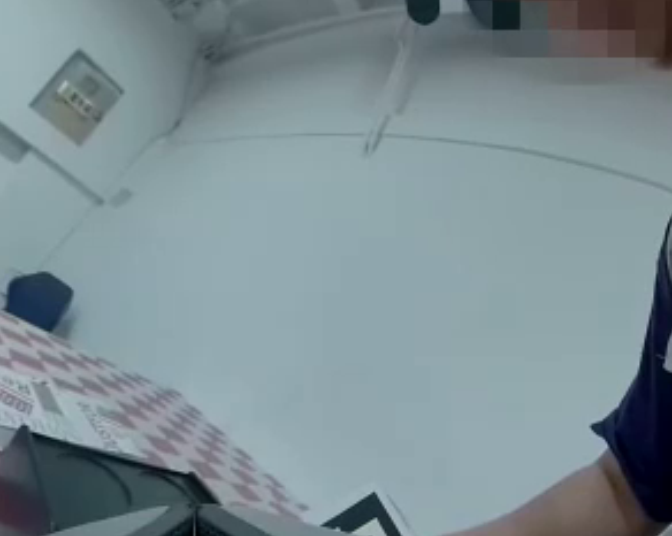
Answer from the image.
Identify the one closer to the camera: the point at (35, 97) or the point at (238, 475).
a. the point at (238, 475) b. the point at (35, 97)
a
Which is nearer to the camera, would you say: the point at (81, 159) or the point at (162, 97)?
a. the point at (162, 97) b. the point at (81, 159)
b
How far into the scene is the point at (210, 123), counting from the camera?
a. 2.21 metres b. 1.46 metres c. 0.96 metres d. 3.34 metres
a
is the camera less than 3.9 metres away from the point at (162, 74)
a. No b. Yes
b
